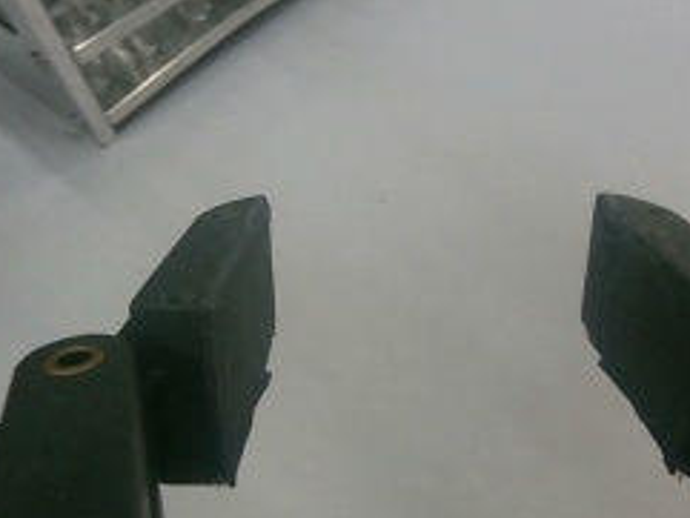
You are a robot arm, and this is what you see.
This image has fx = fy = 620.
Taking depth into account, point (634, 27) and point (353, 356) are 195 millimetres apart.
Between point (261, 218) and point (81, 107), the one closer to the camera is point (261, 218).
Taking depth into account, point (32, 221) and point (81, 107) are 46 millimetres apart.
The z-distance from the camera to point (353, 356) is 195 millimetres.
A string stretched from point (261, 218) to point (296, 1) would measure 230 millimetres.
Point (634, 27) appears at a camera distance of 264 millimetres.
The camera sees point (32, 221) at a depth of 238 millimetres.
